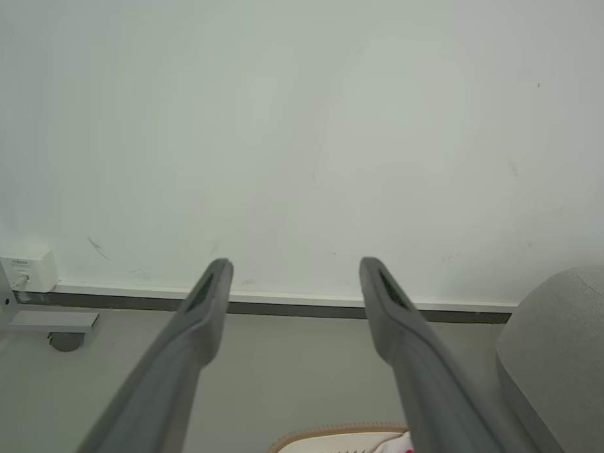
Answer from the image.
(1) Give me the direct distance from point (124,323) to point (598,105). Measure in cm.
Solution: 112.6cm.
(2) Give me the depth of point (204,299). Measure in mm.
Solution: 88mm.
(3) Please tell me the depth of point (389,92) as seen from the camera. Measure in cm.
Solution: 60.3cm.
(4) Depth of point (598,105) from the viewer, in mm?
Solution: 644mm.
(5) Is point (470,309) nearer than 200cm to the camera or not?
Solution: Yep.
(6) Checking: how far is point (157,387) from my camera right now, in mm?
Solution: 61mm.
